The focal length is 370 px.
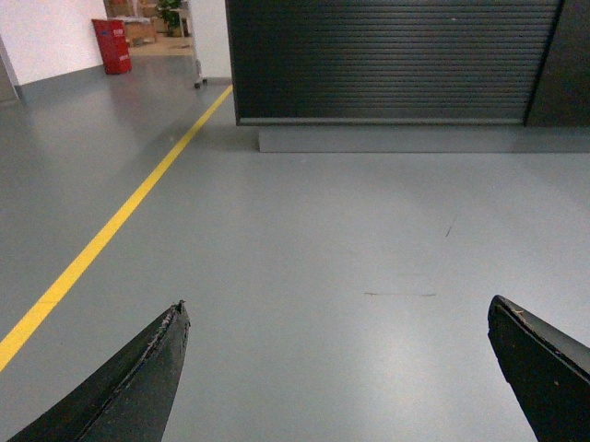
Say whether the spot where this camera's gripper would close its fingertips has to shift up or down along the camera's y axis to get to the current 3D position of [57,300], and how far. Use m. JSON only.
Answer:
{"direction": "down", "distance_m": 0.161}

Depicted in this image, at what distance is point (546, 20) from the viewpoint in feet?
5.100

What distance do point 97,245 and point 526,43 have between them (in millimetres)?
1874

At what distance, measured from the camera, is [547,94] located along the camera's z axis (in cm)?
166.4

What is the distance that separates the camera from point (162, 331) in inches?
3.36

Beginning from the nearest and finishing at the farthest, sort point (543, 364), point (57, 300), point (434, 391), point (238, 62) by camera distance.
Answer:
1. point (543, 364)
2. point (434, 391)
3. point (57, 300)
4. point (238, 62)

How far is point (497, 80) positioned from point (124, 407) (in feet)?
6.487

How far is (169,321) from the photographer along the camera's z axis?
0.292 feet

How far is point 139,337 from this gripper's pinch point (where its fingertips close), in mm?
49

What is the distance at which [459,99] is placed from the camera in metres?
1.729

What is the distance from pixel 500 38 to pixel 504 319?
189.7 centimetres

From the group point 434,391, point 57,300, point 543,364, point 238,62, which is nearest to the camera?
point 543,364

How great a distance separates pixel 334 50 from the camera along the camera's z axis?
1655 millimetres

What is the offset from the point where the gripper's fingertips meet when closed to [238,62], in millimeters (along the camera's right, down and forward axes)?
(-309, -791, 1599)

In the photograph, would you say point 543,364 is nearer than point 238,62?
Yes

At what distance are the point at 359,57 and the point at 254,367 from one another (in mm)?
1429

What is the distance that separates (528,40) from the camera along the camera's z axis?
159.0cm

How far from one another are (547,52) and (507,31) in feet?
0.654

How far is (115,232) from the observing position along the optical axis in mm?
1214

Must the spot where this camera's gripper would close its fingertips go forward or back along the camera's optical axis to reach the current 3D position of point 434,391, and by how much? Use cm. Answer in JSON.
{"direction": "forward", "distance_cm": 63.7}

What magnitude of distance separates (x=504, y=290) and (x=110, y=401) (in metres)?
1.044

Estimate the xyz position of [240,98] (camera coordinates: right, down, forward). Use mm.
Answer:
(-306, -627, 1783)

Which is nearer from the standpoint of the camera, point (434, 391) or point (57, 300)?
point (434, 391)

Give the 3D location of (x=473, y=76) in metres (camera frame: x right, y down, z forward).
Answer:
(0.771, -0.694, 1.681)

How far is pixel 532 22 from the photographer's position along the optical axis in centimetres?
155.6

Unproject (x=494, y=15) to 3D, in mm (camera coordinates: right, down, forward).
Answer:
(802, -901, 1551)
